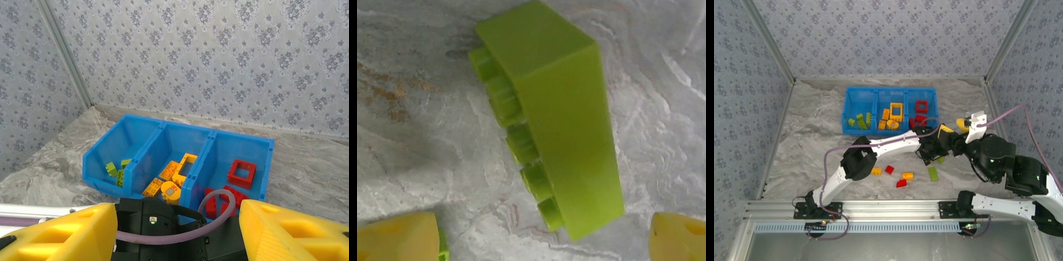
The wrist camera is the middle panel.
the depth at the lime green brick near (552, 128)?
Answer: 3.0 inches
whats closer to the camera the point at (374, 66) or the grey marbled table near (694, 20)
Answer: the point at (374, 66)
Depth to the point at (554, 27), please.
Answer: 3.1 inches
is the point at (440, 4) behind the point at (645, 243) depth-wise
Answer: no
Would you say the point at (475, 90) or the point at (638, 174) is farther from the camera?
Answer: the point at (638, 174)
